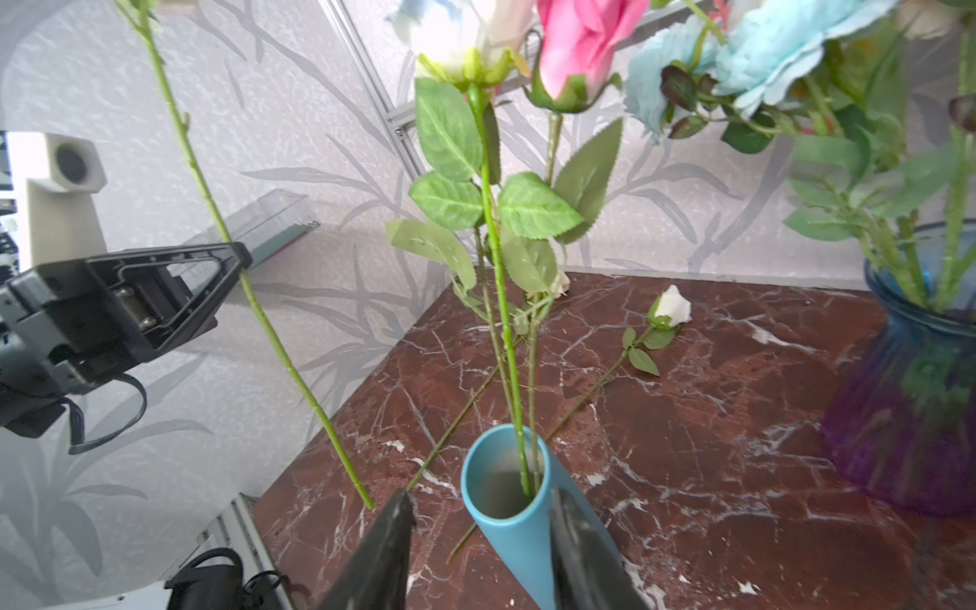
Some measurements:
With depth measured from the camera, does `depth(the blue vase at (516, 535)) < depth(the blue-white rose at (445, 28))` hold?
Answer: no
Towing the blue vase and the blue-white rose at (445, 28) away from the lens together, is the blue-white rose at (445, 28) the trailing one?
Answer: yes
